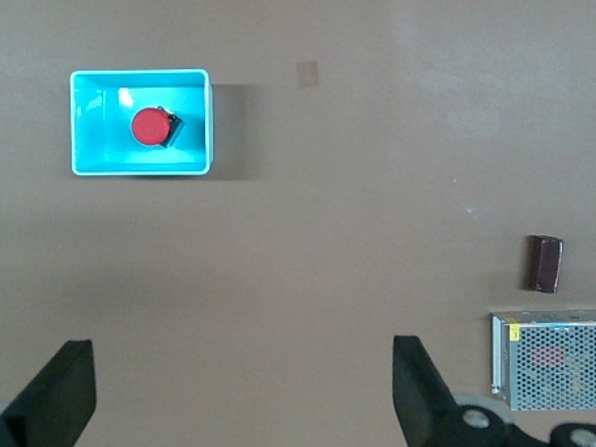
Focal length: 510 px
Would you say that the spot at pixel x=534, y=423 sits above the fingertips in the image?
No.
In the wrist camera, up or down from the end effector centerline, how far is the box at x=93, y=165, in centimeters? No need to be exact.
Nudge it 2cm up.
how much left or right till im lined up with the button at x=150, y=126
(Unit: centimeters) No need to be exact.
12cm to the left, approximately.
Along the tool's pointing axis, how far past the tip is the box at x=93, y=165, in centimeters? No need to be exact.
About 39cm.
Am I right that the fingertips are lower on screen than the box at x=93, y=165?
Yes.
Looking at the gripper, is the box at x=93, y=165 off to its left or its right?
Should be left.
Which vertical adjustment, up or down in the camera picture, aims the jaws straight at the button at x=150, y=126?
Up, as the camera sees it.
